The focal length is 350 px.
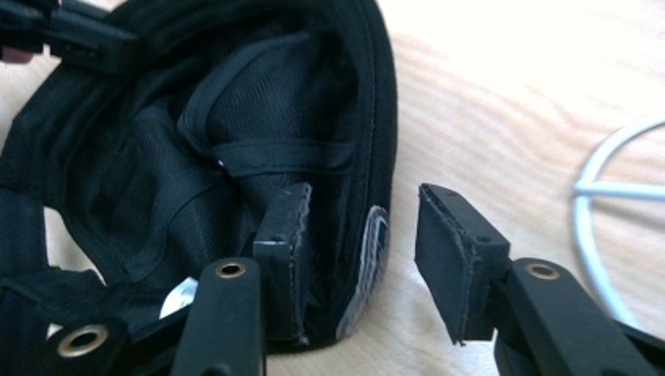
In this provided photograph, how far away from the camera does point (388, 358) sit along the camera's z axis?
0.429 ft

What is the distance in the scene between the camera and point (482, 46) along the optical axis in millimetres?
202

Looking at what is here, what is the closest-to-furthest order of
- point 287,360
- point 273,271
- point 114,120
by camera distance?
point 273,271
point 287,360
point 114,120

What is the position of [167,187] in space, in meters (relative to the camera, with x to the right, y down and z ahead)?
(-0.075, 0.000, 0.161)

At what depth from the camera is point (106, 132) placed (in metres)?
0.197

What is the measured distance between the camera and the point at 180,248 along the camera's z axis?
0.488ft

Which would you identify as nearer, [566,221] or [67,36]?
[566,221]

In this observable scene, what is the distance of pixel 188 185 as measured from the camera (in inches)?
6.20

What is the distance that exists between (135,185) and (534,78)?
0.213 metres

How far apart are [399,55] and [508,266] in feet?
0.559

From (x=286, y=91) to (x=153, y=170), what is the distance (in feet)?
0.248

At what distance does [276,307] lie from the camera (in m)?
0.074

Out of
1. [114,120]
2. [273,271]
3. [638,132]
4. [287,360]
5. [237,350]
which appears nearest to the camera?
[237,350]

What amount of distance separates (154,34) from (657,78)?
261mm

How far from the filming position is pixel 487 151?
16.7cm

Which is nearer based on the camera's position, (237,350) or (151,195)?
(237,350)

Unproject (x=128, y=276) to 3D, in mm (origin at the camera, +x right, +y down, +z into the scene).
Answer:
(-95, 41, 163)

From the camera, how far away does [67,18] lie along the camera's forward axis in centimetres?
17.8

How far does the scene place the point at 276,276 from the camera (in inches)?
2.87

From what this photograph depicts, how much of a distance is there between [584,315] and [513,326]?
0.012m

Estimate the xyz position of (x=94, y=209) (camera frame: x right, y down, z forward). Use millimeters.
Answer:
(-125, 11, 184)

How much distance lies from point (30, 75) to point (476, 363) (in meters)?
0.375
